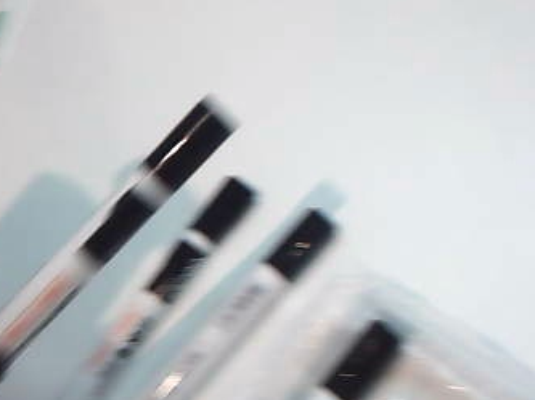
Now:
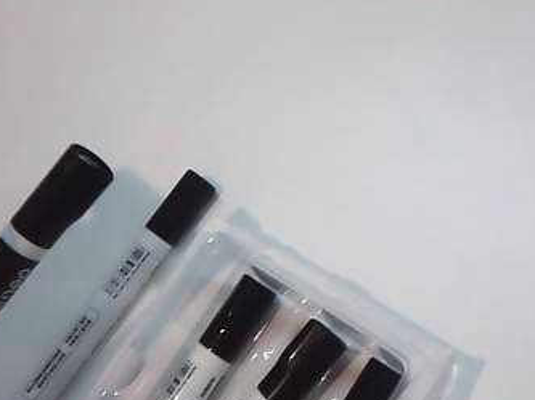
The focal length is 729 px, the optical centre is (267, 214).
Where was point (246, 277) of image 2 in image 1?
[374, 324]
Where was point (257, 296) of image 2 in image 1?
[385, 345]
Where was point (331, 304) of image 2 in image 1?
[470, 362]
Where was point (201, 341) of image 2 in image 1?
[321, 386]
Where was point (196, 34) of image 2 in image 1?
[314, 71]
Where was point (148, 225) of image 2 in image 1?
[266, 261]
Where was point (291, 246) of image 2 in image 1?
[416, 296]
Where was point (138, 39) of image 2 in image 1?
[252, 71]
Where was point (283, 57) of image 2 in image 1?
[408, 101]
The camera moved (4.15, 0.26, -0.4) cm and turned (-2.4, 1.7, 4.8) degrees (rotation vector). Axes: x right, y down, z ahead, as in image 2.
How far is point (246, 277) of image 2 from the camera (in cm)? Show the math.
In image 1: (374, 324)
Lens distortion: small
Corrected for the turn = (374, 324) rotated by (2.4, -1.7, -4.8) degrees = (359, 284)
Disparity in x = 359 - 246 = 113 px
Pixels from centre = 359 - 267 = 92 px
Depth = (focal length * move right - pixels from centre * move ahead) / disparity = (729 * 4.15 - 92 * (-0.4)) / 113 = (3025.35 - (-36.8)) / 113 = 3062.15 / 113 = 27.1 cm
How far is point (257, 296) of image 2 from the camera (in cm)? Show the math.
In image 1: (385, 345)
Lens distortion: small
Corrected for the turn = (385, 345) rotated by (2.4, -1.7, -4.8) degrees = (371, 304)
Disparity in x = 371 - 257 = 114 px
Pixels from centre = 371 - 267 = 104 px
Depth = (focal length * move right - pixels from centre * move ahead) / disparity = (729 * 4.15 - 104 * (-0.4)) / 114 = (3025.35 - (-41.6)) / 114 = 3066.95 / 114 = 26.9 cm
